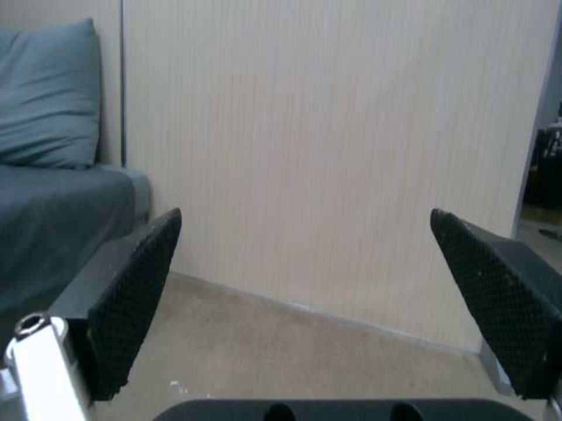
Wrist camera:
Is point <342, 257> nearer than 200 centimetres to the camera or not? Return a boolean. true
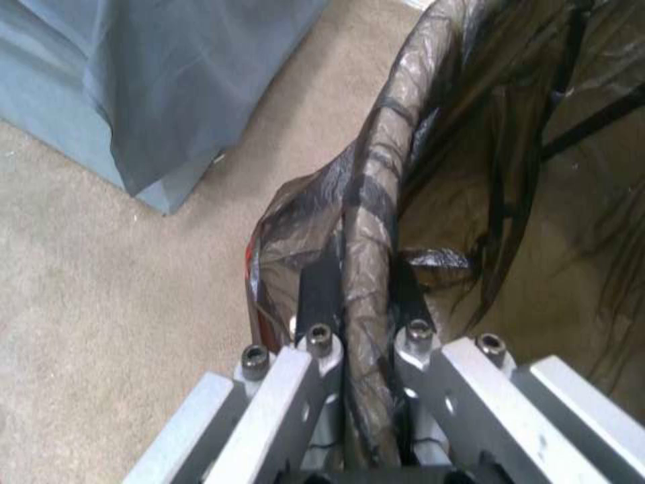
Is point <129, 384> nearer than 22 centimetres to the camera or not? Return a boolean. false
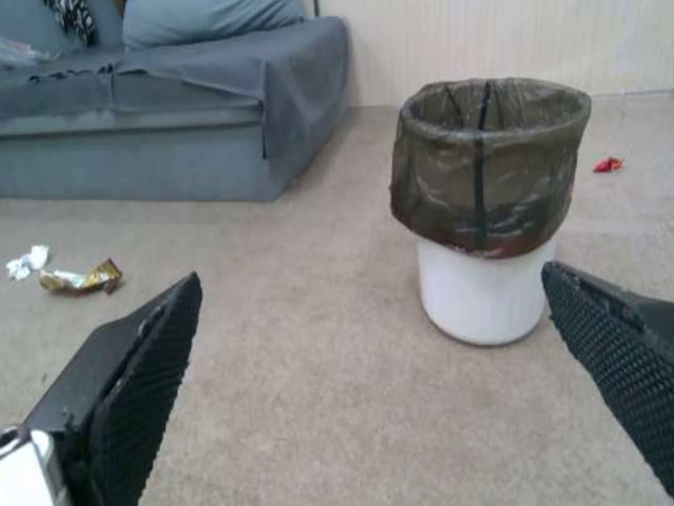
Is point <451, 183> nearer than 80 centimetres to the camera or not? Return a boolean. true
